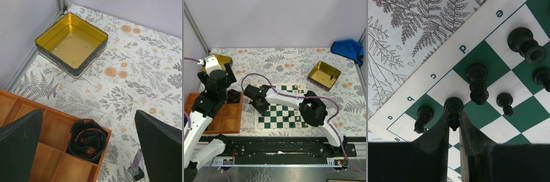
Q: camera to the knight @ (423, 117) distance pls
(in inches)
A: ~6.3 inches.
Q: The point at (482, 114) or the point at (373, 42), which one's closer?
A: The point at (373, 42).
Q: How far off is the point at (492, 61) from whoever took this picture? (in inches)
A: ~5.6 inches.
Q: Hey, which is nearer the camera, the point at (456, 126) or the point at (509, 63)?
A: The point at (456, 126).
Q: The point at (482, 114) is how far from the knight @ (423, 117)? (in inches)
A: ~2.4 inches.
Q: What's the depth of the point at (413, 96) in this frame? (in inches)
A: ~6.5 inches.
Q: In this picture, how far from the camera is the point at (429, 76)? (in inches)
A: ~5.9 inches.
